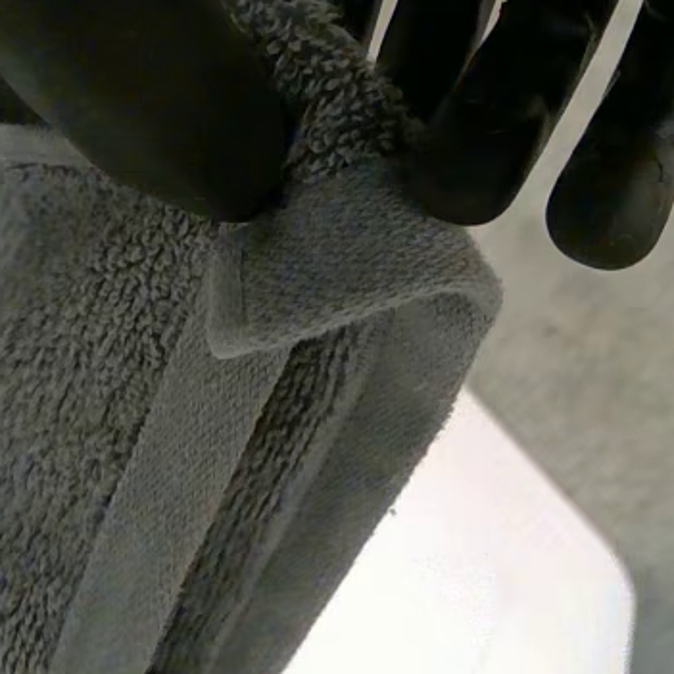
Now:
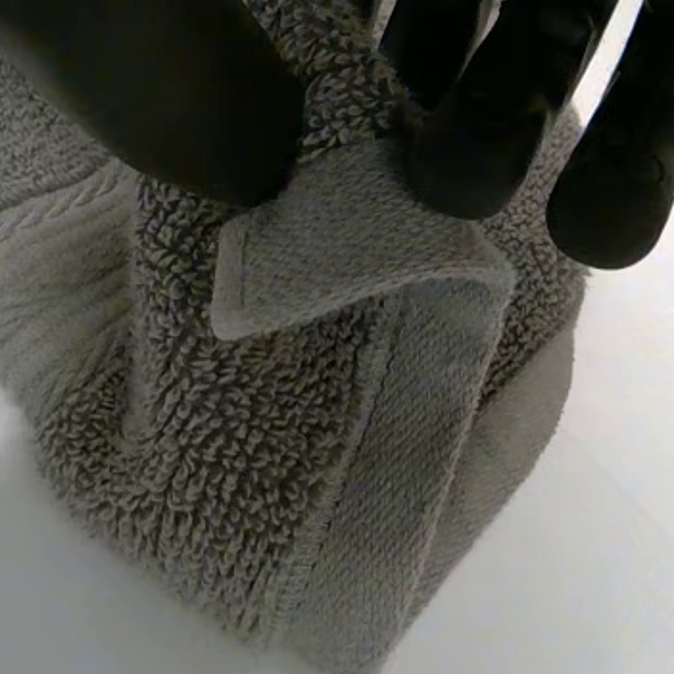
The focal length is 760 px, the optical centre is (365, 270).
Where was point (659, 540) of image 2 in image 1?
out of view
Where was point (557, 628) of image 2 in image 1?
out of view
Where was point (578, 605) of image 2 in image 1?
out of view
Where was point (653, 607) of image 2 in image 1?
out of view
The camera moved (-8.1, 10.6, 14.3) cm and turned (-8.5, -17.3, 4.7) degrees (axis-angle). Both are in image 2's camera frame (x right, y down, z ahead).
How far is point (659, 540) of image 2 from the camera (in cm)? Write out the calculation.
Match in image 1: out of view, so can't triangulate
Estimated depth ≈ 18.6 cm
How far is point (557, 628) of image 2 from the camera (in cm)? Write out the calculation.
Match in image 1: out of view, so can't triangulate
Estimated depth ≈ 16.2 cm
